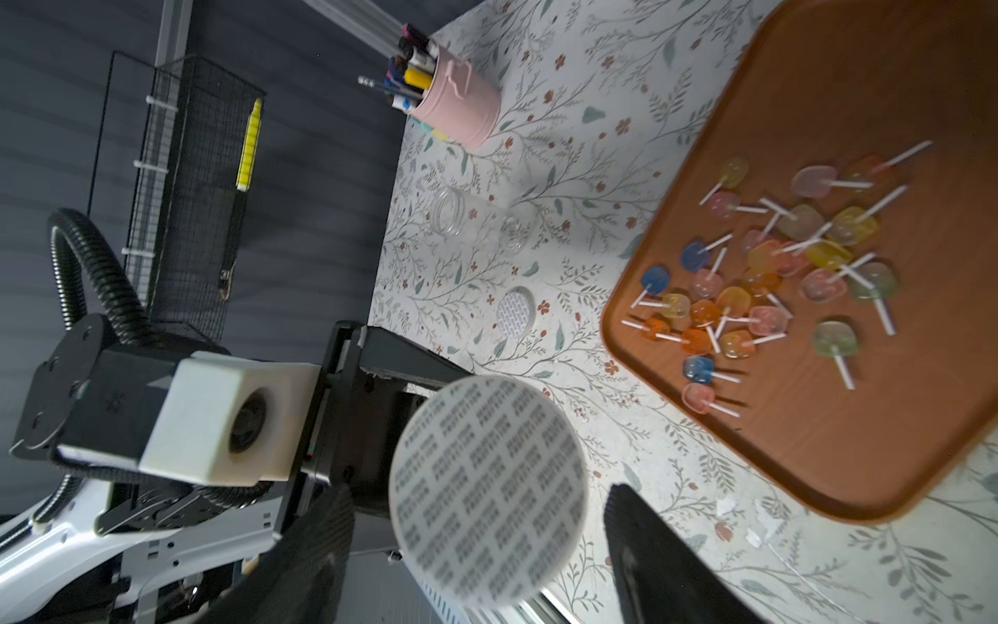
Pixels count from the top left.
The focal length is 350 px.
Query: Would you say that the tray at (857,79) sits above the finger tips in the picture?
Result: yes
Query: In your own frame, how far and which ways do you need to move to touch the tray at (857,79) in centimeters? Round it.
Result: 26 to the right, 11 up and 22 forward
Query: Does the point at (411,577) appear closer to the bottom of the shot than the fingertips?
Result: yes
